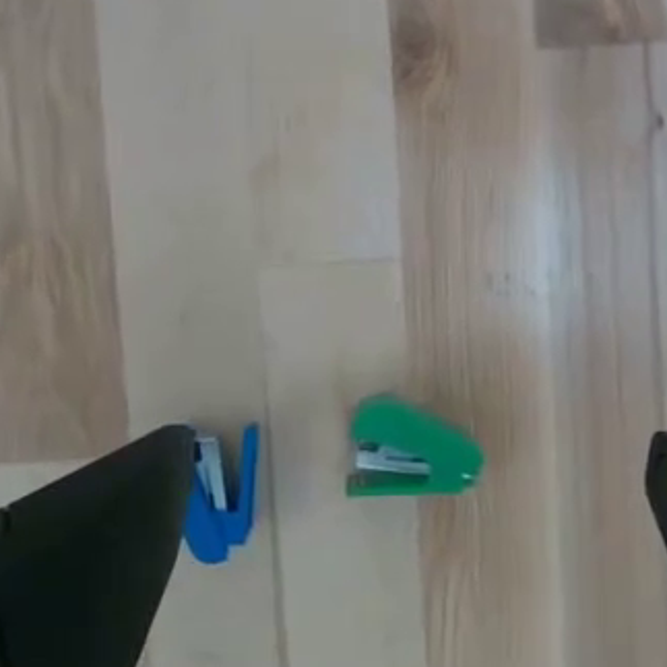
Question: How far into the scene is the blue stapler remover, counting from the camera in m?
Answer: 0.194 m

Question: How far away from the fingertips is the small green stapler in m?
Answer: 0.083 m

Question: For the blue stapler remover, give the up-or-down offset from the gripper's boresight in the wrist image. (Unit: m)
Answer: down by 0.054 m

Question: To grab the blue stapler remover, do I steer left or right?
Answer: left

